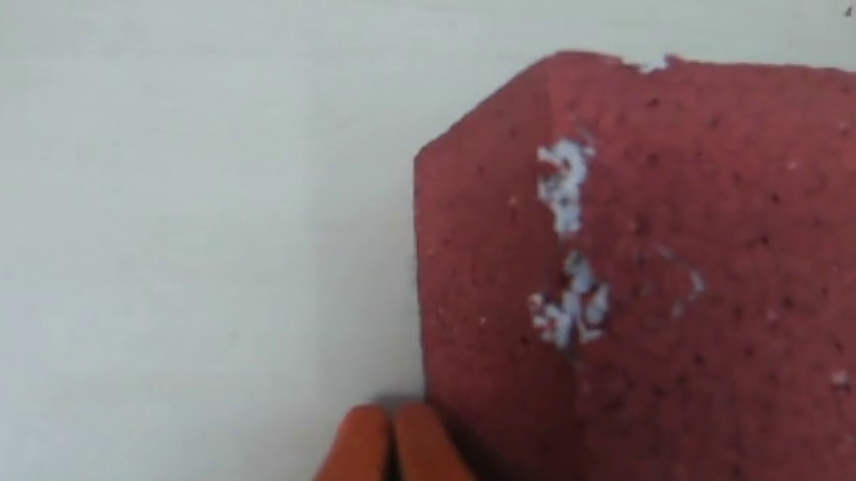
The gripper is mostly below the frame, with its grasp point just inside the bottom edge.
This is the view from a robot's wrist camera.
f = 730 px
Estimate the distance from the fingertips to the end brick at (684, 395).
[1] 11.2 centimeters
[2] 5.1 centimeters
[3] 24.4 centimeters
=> 2
